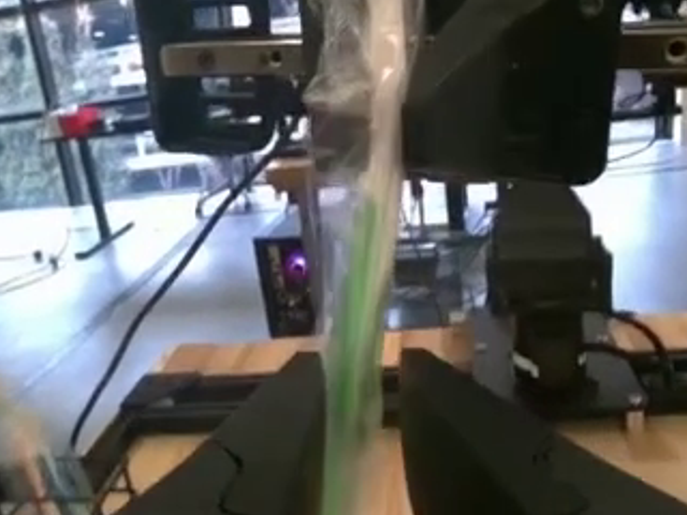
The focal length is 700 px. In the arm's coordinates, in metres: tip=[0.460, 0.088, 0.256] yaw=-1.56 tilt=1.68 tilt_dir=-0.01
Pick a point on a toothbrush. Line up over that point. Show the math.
Toothbrush: at (355, 292)
Going straight down, the gripper lands at: (367, 376)
Error right in the image ≈ 0.000 m
Error up in the image ≈ 0.002 m
Image right, in the arm's axes = (cos(yaw), sin(yaw)) = (cos(-1.56), sin(-1.56)) = (0.011, -1.000)
Image up, in the arm's axes = (-sin(yaw), cos(yaw)) = (1.000, 0.011)
Move = error right * image right + error up * image up = 0.000 * (0.011, -1.000) + 0.002 * (1.000, 0.011) = (0.002, 0.000) m
New position = tip + move = (0.460, 0.088) + (0.002, 0.000) = (0.462, 0.088) m
Length of the move = sqrt(0.002^2 + 0.000^2) = 0.002 m
Already lined up (within 0.02 m)? 0.002 < 0.02, so yes
